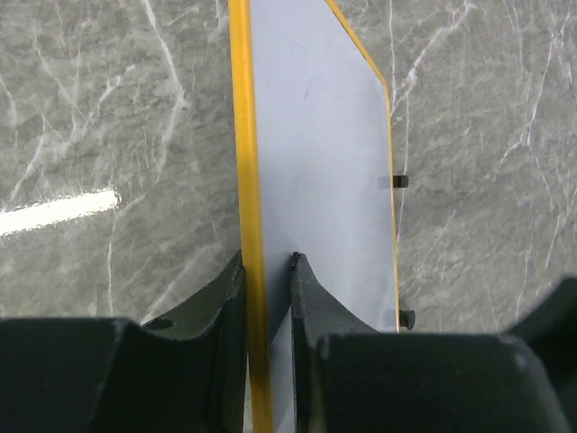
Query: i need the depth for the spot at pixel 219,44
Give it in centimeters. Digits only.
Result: 31.8
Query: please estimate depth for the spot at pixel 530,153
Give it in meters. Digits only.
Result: 0.489
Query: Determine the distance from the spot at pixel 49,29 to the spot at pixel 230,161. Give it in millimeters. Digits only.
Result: 169
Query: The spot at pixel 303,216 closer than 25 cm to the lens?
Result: Yes.
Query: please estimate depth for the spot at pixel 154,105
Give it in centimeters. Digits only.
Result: 29.7
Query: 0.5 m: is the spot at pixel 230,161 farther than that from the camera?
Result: No.
